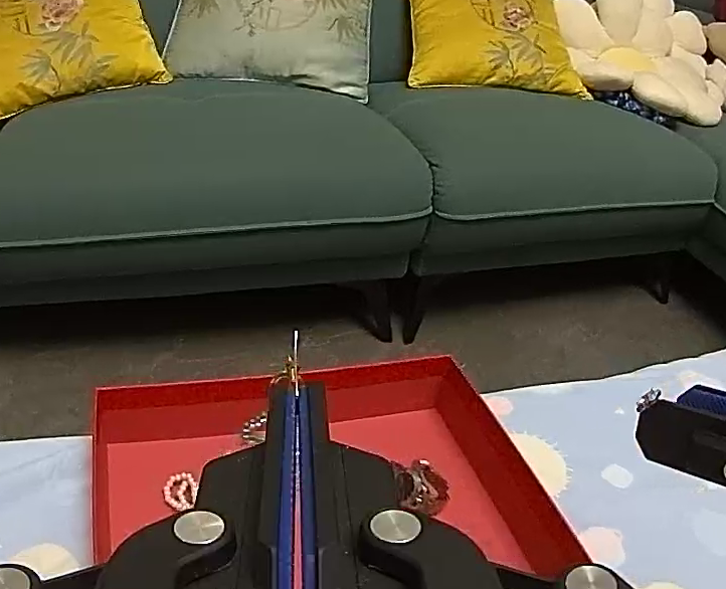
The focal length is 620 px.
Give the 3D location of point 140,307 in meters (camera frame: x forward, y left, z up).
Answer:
(1.170, 0.435, -0.028)

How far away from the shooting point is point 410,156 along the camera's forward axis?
97.5 centimetres

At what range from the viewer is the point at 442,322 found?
4.080 feet

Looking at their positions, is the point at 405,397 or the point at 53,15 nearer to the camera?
the point at 405,397

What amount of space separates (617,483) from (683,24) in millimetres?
1702

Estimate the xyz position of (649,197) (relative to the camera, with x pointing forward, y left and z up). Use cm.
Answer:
(109.4, -55.0, 17.5)

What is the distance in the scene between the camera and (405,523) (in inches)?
3.21

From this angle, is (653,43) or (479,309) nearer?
(479,309)

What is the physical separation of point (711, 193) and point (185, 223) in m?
1.043

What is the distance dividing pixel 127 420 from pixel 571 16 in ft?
4.845

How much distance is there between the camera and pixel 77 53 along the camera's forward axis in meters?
0.994

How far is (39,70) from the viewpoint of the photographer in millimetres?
961

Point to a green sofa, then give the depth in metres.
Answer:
(198, 178), 0.842 metres

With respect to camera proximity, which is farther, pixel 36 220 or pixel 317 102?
pixel 317 102

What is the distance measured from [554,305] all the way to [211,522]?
1.340 meters

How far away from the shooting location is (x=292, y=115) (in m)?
1.011

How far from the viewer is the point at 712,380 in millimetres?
501

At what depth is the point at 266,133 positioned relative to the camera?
0.947m
